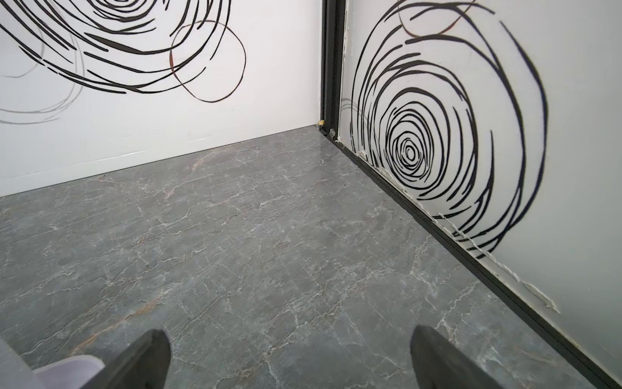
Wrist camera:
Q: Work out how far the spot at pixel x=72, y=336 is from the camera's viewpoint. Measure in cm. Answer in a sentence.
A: Measured from the camera, the spot at pixel x=72, y=336 is 19.5 cm away.
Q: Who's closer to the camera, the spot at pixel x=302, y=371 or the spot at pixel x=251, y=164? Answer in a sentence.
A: Out of the spot at pixel x=302, y=371 and the spot at pixel x=251, y=164, closest to the camera is the spot at pixel x=302, y=371.
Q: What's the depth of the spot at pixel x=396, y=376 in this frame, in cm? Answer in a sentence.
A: The camera is separated from the spot at pixel x=396, y=376 by 18.0 cm.
